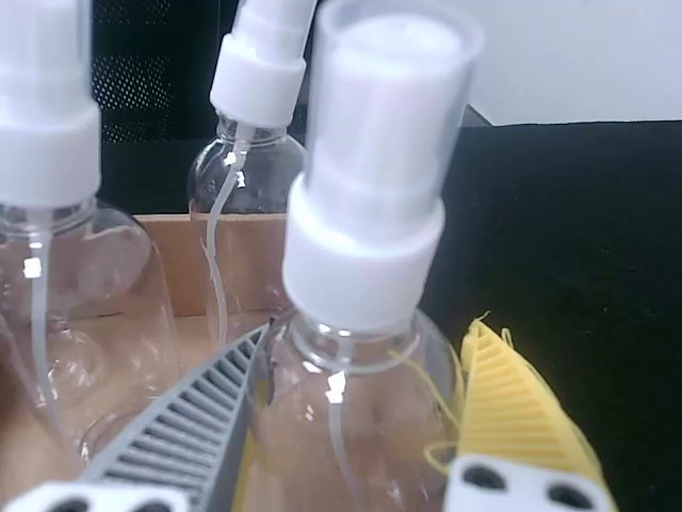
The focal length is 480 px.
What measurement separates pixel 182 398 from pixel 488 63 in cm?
131.8

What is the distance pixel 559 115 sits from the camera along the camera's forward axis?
3.240ft

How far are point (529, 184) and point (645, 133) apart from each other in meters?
0.179

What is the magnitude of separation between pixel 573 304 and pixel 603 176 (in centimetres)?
16.6

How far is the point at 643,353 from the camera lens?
0.235 meters

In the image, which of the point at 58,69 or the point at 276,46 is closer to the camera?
the point at 58,69

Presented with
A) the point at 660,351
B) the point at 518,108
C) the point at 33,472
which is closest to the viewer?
the point at 33,472

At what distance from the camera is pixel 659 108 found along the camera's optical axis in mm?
758

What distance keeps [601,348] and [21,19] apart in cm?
25.5

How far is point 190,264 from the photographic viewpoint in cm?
20.2

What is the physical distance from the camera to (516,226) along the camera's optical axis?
0.314 meters

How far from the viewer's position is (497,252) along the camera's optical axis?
0.952 ft

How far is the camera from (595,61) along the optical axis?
0.884 meters

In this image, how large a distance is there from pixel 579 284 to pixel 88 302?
252mm

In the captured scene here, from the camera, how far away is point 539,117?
105.1 cm

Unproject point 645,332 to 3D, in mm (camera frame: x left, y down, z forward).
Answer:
(-161, 42, 247)

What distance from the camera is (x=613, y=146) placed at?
1.382 feet

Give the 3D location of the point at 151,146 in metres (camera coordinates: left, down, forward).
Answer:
(0.133, -0.078, 0.366)

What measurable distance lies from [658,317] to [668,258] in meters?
0.062

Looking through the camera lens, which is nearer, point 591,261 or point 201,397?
point 201,397

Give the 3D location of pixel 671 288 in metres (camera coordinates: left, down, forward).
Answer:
(-0.195, 0.022, 0.276)

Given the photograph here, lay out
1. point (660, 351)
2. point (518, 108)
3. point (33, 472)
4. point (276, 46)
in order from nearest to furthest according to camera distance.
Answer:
point (276, 46) → point (33, 472) → point (660, 351) → point (518, 108)

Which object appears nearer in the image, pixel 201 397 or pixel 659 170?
pixel 201 397
